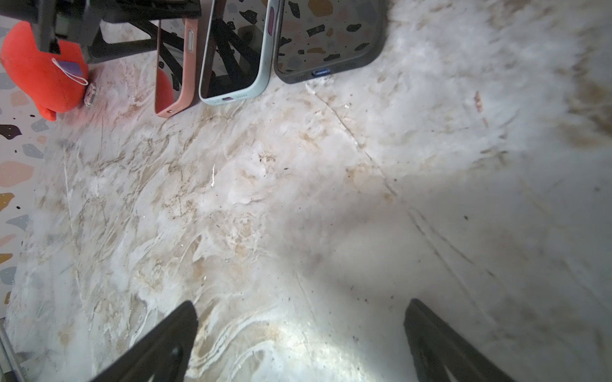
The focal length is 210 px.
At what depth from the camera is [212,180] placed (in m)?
0.180

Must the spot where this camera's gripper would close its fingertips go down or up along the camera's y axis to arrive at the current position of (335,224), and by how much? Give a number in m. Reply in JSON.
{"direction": "up", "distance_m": 0.032}

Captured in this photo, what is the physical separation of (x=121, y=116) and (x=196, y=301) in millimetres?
276

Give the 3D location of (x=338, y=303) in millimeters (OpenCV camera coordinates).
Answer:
(19, 57, 114)

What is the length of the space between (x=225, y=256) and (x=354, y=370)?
10.6 cm

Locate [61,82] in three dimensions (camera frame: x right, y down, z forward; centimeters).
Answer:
(-38.8, -16.2, 34.6)

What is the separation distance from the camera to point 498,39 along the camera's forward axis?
9.6 centimetres

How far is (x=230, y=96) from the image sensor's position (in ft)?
0.563

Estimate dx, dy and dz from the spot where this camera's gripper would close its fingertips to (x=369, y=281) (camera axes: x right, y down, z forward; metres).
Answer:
(0.035, -0.007, 0.014)

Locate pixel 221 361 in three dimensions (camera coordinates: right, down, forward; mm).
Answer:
(-55, 111, 147)

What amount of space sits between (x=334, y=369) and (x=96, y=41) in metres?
0.306

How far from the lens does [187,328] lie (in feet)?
0.286

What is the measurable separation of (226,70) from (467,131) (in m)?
0.173

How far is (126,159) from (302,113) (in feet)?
0.831

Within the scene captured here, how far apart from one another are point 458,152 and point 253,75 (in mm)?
139

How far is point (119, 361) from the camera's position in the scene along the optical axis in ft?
0.206

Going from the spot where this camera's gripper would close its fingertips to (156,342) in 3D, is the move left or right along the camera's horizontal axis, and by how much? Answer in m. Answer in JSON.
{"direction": "left", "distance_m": 0.046}

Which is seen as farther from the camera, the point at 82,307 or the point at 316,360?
the point at 82,307

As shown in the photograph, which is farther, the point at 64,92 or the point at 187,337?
the point at 64,92

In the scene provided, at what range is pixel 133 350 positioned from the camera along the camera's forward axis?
0.218ft

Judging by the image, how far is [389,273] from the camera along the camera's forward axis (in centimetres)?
10.4

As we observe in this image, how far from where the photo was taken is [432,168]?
10.2 centimetres

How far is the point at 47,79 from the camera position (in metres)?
0.334

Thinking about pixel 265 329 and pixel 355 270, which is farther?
pixel 265 329

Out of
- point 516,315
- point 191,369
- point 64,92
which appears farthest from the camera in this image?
point 64,92

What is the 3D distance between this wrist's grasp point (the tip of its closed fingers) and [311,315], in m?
0.031

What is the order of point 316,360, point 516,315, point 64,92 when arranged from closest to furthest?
point 516,315 < point 316,360 < point 64,92
